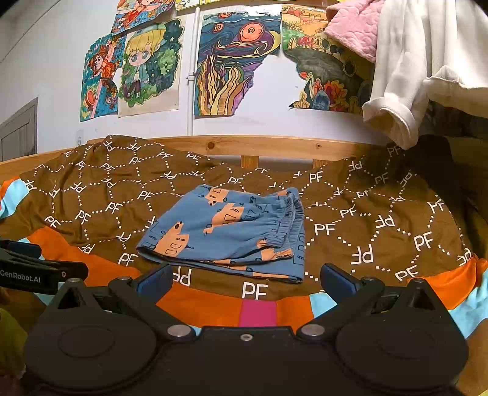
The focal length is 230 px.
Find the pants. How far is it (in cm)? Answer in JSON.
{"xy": [227, 233], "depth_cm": 31.3}
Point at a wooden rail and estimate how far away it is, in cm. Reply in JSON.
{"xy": [274, 148], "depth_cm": 57.4}
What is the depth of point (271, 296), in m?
0.27
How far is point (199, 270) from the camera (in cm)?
29.4
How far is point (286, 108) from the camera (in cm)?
59.7
